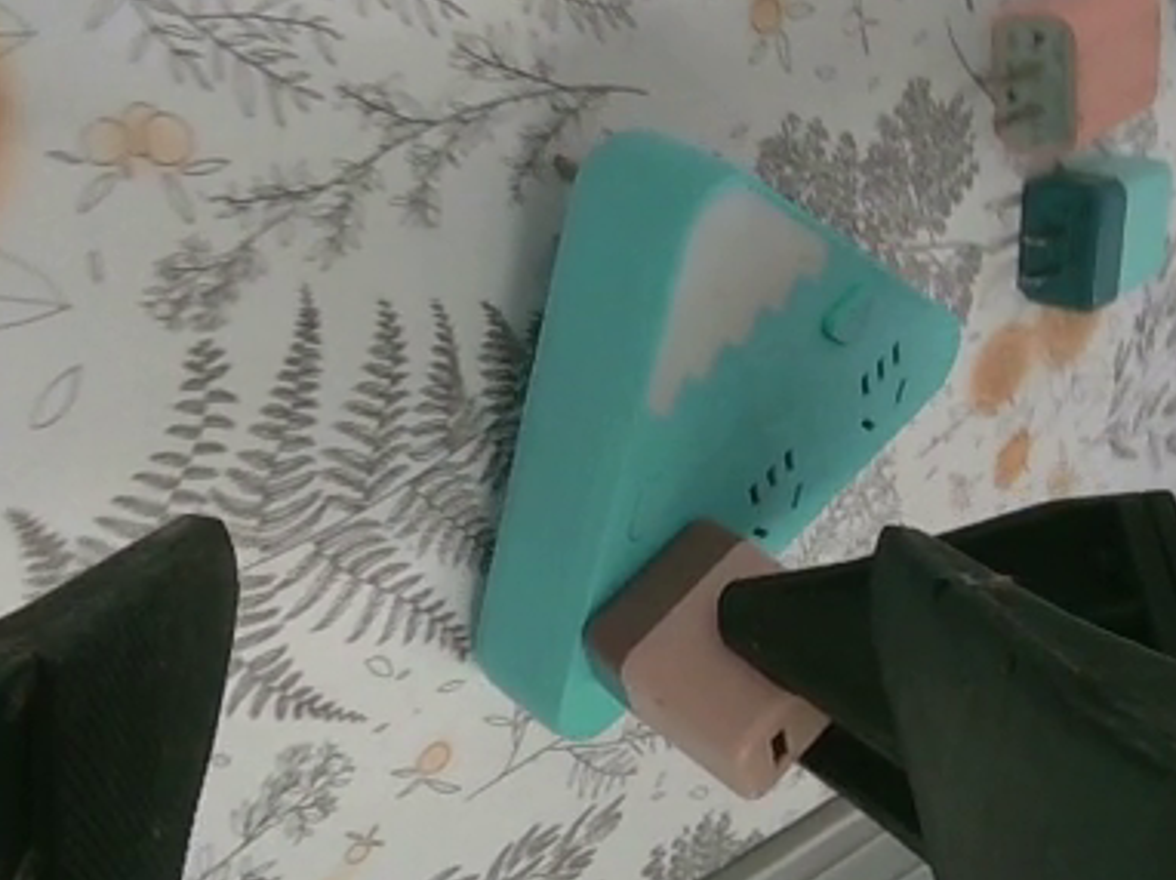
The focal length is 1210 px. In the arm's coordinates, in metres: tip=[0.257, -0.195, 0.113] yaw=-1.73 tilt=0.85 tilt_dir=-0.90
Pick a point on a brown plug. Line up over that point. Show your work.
Brown plug: at (706, 700)
Where the gripper would land: (215, 369)
Offset right in the image ≈ 0.069 m
Offset up in the image ≈ -0.065 m
Image right, in the arm's axes = (cos(yaw), sin(yaw)) = (cos(-1.73), sin(-1.73)) = (-0.159, -0.987)
Image up, in the arm's axes = (-sin(yaw), cos(yaw)) = (0.987, -0.159)
Move = offset right × image right + offset up × image up = 0.069 × (-0.159, -0.987) + (-0.065) × (0.987, -0.159) = (-0.075, -0.058) m
Goal = tip + move = (0.257, -0.195) + (-0.075, -0.058) = (0.182, -0.253) m
Distance to move = √((-0.075)² + (-0.058)²) = 0.095 m
Lined up to begin with (within 0.02 m)? 0.095 ≥ 0.02, so no
